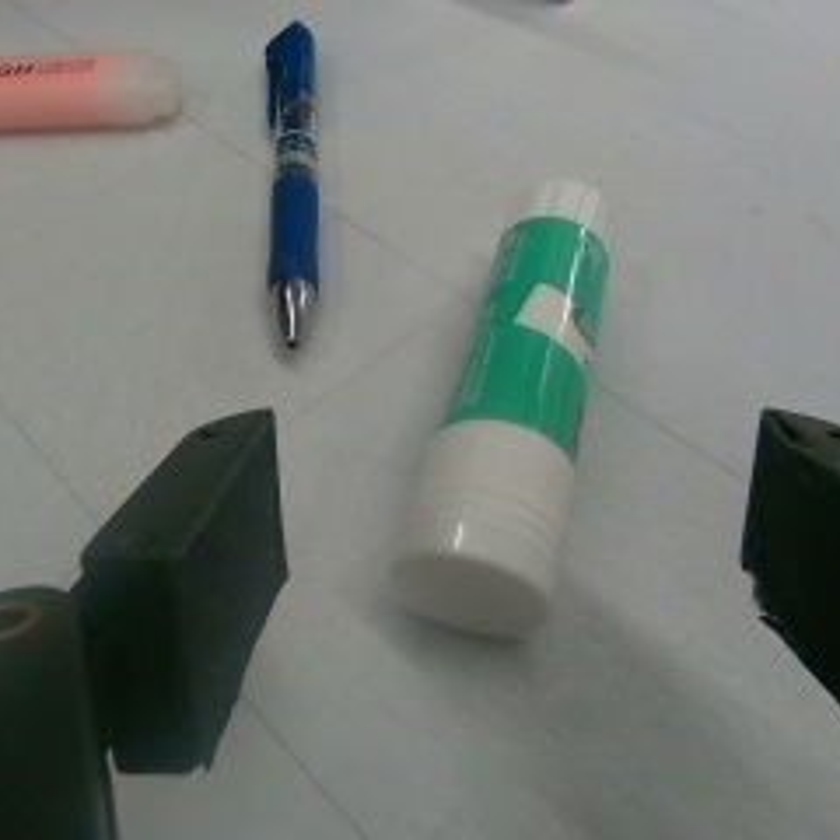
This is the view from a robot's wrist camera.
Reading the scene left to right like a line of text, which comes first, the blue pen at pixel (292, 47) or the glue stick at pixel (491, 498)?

the blue pen

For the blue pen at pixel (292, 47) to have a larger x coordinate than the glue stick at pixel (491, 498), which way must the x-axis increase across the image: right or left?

left

